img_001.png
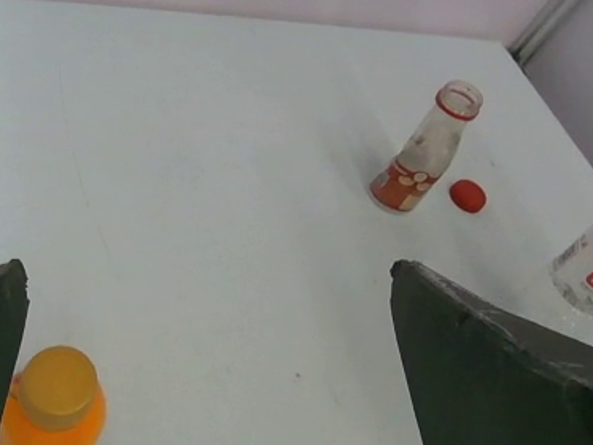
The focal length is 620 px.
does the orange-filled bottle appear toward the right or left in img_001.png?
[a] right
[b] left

b

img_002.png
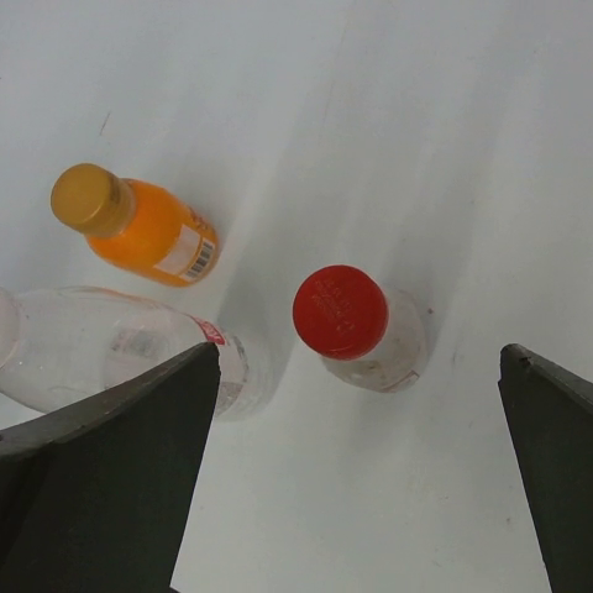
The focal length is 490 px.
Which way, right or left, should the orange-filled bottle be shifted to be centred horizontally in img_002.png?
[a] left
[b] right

b

